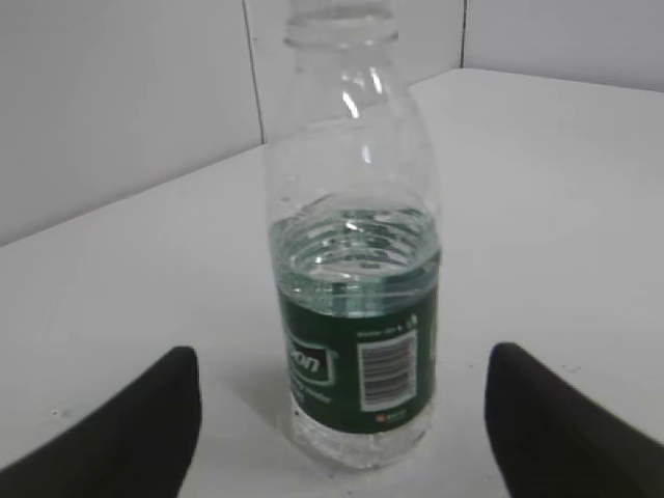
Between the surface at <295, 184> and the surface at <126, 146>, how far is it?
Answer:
138 mm.
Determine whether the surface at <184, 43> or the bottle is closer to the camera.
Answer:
The bottle.
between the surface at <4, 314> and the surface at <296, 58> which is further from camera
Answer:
The surface at <296, 58>.
